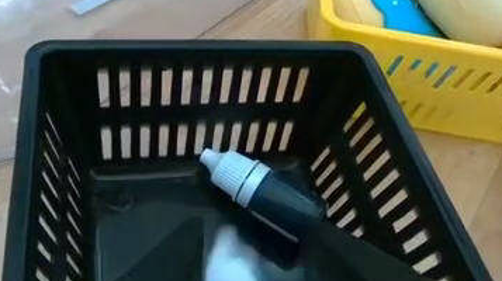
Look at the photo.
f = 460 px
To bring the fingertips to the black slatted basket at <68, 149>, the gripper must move 5.6 cm left, 0.6 cm up and 4.3 cm forward.
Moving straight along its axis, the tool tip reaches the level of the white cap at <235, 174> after 5.5 cm.
